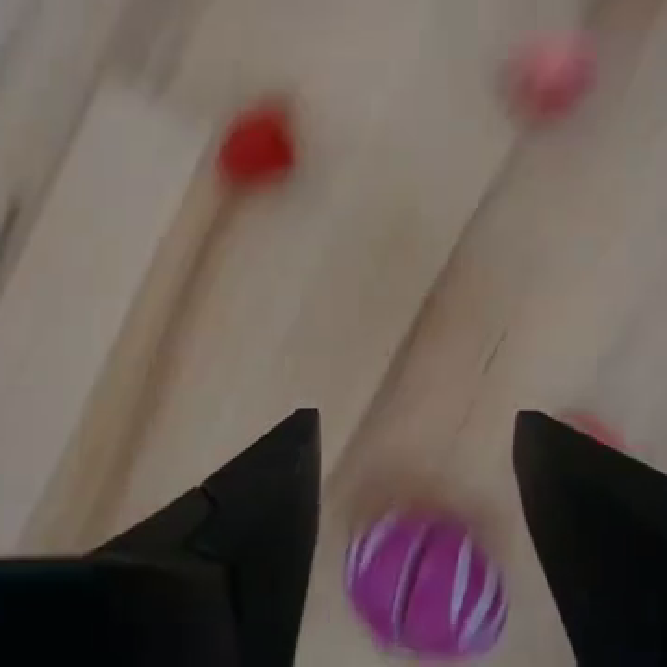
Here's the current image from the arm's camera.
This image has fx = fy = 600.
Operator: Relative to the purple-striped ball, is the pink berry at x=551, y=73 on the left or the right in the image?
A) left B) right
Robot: B)
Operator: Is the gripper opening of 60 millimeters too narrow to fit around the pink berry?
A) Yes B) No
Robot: B)
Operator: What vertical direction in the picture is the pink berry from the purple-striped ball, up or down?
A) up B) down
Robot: A)
